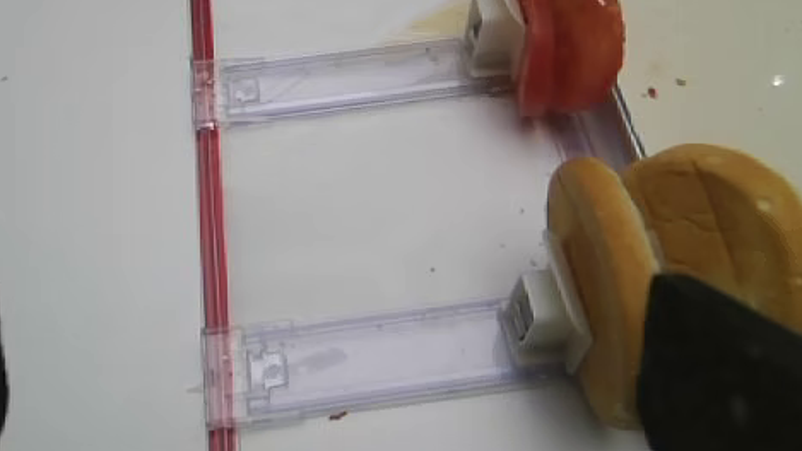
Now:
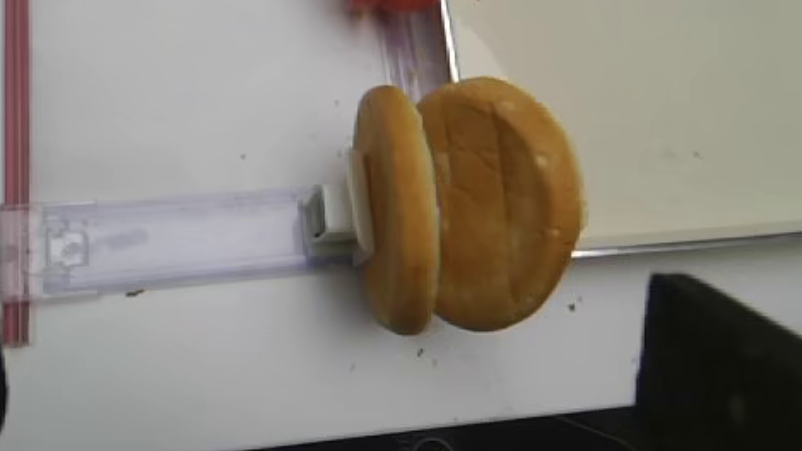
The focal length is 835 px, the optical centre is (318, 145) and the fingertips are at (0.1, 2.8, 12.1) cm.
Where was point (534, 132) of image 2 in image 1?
[748, 178]
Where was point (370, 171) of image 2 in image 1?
[571, 255]
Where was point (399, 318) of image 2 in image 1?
[634, 392]
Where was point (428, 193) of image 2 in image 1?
[641, 244]
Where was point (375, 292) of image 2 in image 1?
[599, 389]
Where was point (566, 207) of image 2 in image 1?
out of view
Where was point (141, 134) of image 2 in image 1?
[329, 254]
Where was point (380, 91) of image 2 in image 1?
[569, 163]
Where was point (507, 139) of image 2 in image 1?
[718, 194]
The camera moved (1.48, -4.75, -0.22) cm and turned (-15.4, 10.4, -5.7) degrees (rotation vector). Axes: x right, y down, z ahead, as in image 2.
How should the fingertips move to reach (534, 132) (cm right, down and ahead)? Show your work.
Match in image 1: (748, 178)
Lens distortion: small
With the camera's turn undone = (748, 178) rotated by (15.4, -10.4, 5.7) degrees = (582, -11)
Parallax in y = -11 - 132 = -143 px
Pixels from centre = -11 - 145 = -156 px
Depth = (focal length * move down - pixels from centre * move ahead) / parallax = (835 * (-4.75) - (-156) * (-0.22)) / (-143) = (-3966.25 - 34.32) / (-143) = -4000.57 / (-143) = 28.0 cm
Right of the camera = (x - centre x) * depth / focal length = (534 - 318) * 28.0 / 835 = 7.2 cm
Down from the camera = (y - centre y) * depth / focal length = (132 - 145) * 28.0 / 835 = -0.4 cm
Offset = (right, down, depth) - fingertips = (7.2, -0.4, 28.0) - (0.1, 2.8, 12.1) = (7.1, -3.2, 15.9) cm
Between the fingers? no
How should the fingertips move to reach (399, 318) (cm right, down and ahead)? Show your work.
Match in image 1: (634, 392)
Lens distortion: small
With the camera's turn undone = (634, 392) rotated by (15.4, -10.4, 5.7) degrees = (447, 175)
Parallax in y = 175 - 318 = -143 px
Pixels from centre = 175 - 145 = 30 px
Depth = (focal length * move down - pixels from centre * move ahead) / parallax = (835 * (-4.75) - 30 * (-0.22)) / (-143) = (-3966.25 - (-6.6)) / (-143) = -3959.65 / (-143) = 27.7 cm
Right of the camera = (x - centre x) * depth / focal length = (399 - 318) * 27.7 / 835 = 2.7 cm
Down from the camera = (y - centre y) * depth / focal length = (318 - 145) * 27.7 / 835 = 5.7 cm
Offset = (right, down, depth) - fingertips = (2.7, 5.7, 27.7) - (0.1, 2.8, 12.1) = (2.6, 2.9, 15.6) cm
Between the fingers? no
